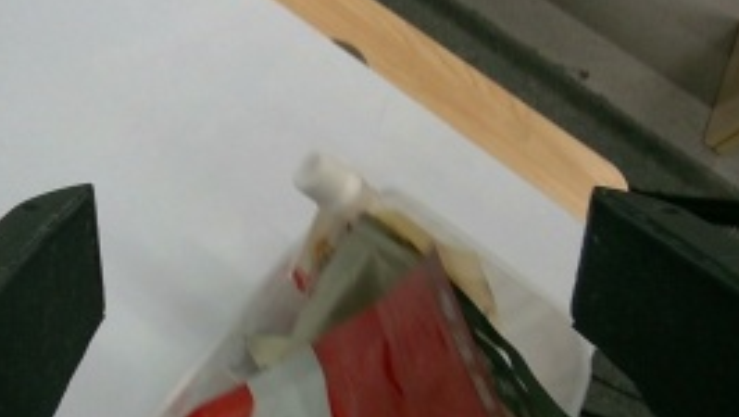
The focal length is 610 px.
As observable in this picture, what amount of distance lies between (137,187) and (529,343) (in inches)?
9.15

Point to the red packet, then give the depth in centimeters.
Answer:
(365,415), 18.9 centimeters

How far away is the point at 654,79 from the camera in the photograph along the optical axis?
1580 millimetres

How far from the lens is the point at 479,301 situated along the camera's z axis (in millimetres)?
217

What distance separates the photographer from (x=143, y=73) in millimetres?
385

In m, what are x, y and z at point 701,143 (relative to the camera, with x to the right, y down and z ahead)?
(0.770, -0.156, 1.526)

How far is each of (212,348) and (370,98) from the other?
0.21 metres

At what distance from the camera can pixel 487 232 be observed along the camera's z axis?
42.2cm

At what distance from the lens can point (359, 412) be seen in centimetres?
19.1

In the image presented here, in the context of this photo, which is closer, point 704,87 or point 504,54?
point 504,54

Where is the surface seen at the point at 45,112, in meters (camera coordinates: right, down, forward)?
(-0.201, -0.059, 0.348)

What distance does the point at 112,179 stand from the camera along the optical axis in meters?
0.34

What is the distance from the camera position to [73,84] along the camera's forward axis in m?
0.36

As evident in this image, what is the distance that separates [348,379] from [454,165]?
26.6 cm

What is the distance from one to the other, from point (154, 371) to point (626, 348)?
268mm

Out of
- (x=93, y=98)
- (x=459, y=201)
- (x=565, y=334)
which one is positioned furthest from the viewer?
(x=459, y=201)

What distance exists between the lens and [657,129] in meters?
1.50

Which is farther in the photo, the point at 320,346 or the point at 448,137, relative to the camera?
the point at 448,137
